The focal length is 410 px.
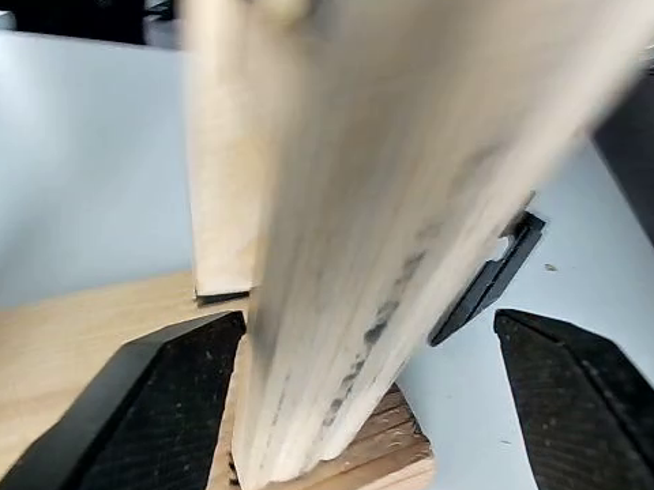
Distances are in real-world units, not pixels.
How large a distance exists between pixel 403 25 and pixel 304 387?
0.075m

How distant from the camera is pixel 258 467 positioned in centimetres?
13.2

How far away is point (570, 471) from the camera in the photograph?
62 millimetres

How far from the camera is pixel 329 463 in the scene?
5.81 inches

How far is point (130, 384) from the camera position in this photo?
62 mm

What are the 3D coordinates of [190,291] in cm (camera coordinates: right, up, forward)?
(-7.0, -2.5, 21.5)

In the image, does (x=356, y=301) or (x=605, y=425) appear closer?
(x=605, y=425)

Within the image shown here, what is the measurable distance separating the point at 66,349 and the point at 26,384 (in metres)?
0.019

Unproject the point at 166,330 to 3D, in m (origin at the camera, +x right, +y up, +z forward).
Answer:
(-0.030, -0.016, 0.080)

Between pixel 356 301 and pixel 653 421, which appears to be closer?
pixel 653 421

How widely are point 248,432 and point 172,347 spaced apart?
0.064 metres

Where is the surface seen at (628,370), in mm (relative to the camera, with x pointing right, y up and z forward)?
(47, -19, 59)

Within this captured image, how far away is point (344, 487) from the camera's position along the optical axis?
14.1cm

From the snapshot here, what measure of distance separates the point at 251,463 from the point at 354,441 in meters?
0.044

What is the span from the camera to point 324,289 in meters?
0.077

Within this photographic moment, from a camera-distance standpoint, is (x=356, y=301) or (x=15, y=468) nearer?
(x=15, y=468)

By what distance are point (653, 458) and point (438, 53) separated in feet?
0.199

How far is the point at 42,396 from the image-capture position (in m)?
0.163

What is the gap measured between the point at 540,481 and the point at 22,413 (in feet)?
0.585

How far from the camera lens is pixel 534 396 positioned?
75 mm

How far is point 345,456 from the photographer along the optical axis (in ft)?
0.492
